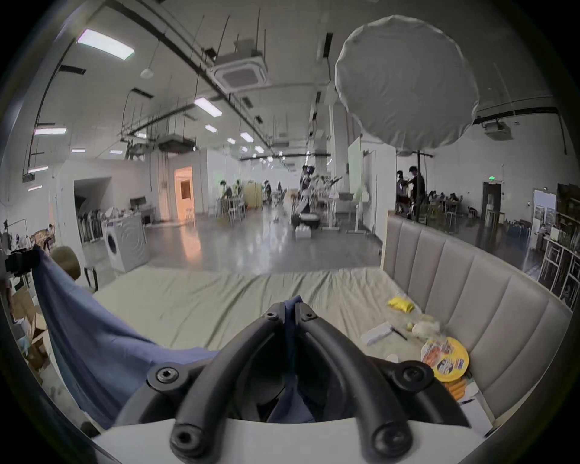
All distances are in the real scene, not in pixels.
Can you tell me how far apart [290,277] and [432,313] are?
784 mm

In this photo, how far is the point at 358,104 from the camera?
30.33 inches

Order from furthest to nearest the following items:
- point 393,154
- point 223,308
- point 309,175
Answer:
1. point 309,175
2. point 393,154
3. point 223,308

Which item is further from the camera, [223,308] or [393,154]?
[393,154]

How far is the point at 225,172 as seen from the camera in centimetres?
697.0

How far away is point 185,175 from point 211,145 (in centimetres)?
182.0

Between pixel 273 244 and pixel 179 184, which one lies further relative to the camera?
pixel 179 184

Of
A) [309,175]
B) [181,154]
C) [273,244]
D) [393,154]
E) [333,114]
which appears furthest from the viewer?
[181,154]

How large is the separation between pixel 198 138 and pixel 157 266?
20.940 feet

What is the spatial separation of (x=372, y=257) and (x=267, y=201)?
5.347m

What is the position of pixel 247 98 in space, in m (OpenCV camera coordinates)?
(-1.704, -5.393, 5.404)

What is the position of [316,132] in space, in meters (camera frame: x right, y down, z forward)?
(1.076, -4.137, 6.298)

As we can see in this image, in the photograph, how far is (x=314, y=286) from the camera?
0.905 meters

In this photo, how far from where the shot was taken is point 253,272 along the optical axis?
215.1 cm

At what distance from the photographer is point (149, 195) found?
5.605 m

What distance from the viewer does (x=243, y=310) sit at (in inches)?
28.04

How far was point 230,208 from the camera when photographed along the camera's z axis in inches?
235.35

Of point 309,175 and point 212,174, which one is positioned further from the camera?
point 212,174

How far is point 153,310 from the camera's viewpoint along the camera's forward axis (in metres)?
0.627

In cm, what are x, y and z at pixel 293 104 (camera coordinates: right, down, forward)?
(12.4, -526.4, 583.9)

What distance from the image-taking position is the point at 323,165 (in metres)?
6.569

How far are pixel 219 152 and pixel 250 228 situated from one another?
14.652 feet

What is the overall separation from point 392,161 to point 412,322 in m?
2.412
